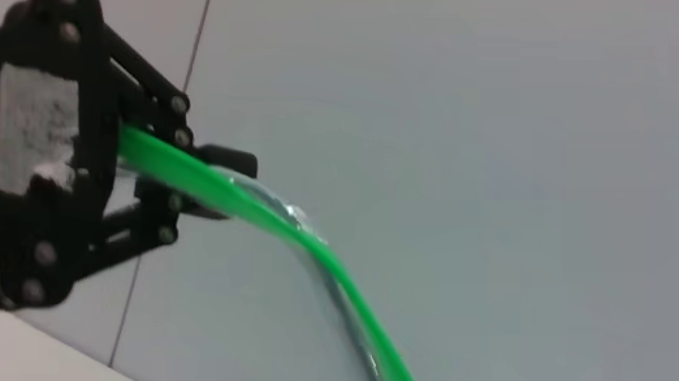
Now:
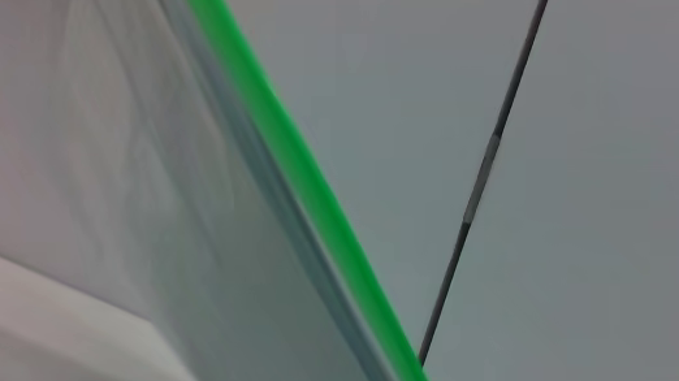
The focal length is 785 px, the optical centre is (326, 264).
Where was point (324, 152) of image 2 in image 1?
[558, 354]
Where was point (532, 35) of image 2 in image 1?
out of view
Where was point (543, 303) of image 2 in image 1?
out of view
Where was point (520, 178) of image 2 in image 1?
out of view
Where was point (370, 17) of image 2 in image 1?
[609, 227]
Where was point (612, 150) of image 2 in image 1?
out of view
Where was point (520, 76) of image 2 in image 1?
out of view
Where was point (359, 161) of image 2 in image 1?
[596, 366]
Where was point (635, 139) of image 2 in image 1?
out of view
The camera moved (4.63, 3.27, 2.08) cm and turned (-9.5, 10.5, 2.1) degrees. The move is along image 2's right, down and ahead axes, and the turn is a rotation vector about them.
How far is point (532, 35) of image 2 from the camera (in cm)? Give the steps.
In image 1: out of view, so can't triangulate
Depth ~ 38.3 cm
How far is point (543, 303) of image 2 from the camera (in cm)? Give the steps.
In image 1: out of view, so can't triangulate
Depth ~ 39.7 cm
